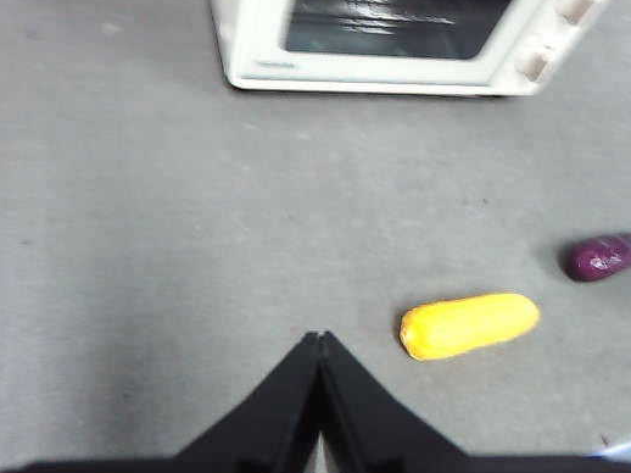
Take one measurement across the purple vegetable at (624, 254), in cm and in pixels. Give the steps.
Actual size ≈ 3.3 cm
Edges: (619, 234), (628, 266)
Size in pixels = √((628 - 619)² + (266 - 234)²) = 33 px
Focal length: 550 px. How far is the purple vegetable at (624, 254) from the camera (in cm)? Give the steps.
Depth = focal length × actual size / size in pixels = 550 × 3.3 / 33 = 55.0 cm
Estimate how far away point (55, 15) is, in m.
0.572
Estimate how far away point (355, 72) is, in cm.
56.9
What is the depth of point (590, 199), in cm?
61.9
